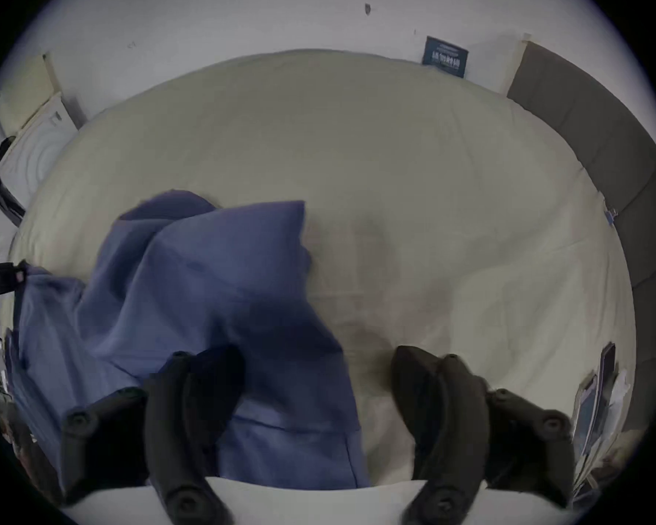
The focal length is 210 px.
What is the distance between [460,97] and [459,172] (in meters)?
0.308

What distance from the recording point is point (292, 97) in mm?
218

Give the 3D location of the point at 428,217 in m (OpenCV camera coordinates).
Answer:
(0.073, -0.032, 0.137)

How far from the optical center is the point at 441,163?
165mm

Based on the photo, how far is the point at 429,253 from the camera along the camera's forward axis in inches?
4.94

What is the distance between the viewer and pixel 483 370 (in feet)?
0.313

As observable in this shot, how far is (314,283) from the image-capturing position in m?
0.121

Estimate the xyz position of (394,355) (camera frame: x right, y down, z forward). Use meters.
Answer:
(0.036, 0.050, 0.103)

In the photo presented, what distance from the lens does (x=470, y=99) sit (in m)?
0.279

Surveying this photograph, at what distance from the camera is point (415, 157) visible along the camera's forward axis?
0.166m

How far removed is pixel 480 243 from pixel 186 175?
25.1 cm

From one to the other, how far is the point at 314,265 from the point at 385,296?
4.5cm

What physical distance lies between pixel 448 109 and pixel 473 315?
30.9cm

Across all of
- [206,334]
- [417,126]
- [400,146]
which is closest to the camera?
[206,334]

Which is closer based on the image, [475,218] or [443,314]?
[443,314]

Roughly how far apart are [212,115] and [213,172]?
138mm

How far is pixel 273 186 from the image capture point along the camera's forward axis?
0.474 ft

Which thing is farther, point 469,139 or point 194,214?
point 469,139

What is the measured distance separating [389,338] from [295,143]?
173 mm

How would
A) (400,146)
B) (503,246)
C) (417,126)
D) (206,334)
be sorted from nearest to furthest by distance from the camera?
(206,334)
(503,246)
(400,146)
(417,126)

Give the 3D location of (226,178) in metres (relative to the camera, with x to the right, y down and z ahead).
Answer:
(-0.083, -0.068, 0.148)

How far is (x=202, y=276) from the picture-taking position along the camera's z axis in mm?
119

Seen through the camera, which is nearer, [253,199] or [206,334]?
[206,334]
